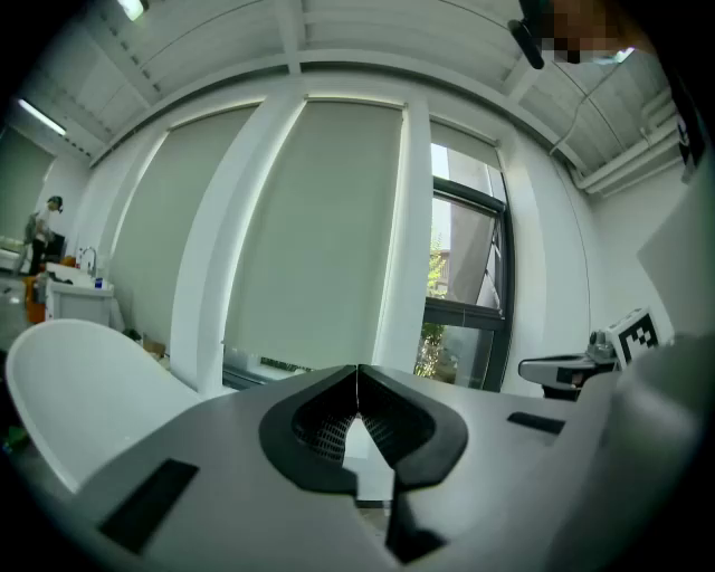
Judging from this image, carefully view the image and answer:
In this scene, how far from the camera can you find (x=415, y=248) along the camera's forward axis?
0.668 m

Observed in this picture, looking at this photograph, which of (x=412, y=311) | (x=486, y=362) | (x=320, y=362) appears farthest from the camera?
(x=486, y=362)

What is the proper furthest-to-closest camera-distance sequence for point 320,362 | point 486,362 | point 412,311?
point 486,362
point 320,362
point 412,311

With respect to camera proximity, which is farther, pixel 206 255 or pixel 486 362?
pixel 486 362

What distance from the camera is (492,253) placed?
1142mm

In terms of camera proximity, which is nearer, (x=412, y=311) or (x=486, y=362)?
(x=412, y=311)

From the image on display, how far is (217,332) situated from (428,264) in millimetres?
1101

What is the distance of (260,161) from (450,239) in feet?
4.561

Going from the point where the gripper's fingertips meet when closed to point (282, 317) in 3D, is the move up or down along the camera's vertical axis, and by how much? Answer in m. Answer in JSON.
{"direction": "down", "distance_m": 0.113}

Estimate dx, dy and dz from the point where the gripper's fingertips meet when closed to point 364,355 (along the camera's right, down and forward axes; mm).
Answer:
(37, 295, 685)

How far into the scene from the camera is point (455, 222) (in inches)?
45.97

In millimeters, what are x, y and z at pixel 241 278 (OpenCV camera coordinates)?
(-629, -36, 834)

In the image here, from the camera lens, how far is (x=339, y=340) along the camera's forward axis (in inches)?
31.62

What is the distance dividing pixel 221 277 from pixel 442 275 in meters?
1.386

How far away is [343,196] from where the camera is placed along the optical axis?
88.2 cm

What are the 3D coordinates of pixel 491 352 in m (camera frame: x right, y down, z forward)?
(1.020, 0.508, 1.028)

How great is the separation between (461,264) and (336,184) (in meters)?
1.043

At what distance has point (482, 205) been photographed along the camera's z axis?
1086mm

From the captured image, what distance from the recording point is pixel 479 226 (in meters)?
1.169

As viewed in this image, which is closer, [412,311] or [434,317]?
[412,311]

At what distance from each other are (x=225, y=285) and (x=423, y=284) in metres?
0.977

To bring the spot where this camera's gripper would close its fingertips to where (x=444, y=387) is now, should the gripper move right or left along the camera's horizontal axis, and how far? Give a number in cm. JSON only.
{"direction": "right", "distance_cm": 3.5}

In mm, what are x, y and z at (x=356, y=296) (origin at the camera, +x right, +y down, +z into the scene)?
(6, 56, 825)

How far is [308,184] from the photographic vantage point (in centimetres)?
89.1

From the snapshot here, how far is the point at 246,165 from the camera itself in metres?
0.706

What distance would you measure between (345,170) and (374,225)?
407mm

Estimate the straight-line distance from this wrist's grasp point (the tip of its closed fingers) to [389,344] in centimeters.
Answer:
56.7
